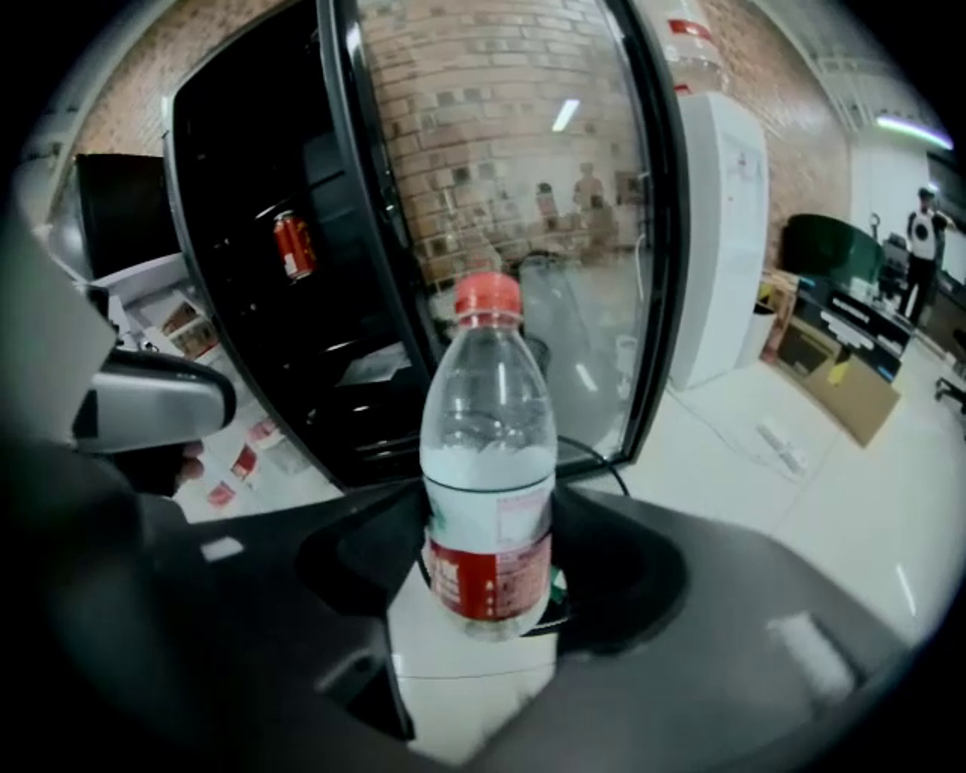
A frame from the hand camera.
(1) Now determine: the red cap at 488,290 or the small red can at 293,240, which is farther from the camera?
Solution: the small red can
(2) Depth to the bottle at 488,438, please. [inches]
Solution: 3.1 in
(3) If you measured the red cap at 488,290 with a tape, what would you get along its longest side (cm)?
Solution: 2.8 cm
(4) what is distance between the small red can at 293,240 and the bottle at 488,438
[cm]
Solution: 44.5 cm
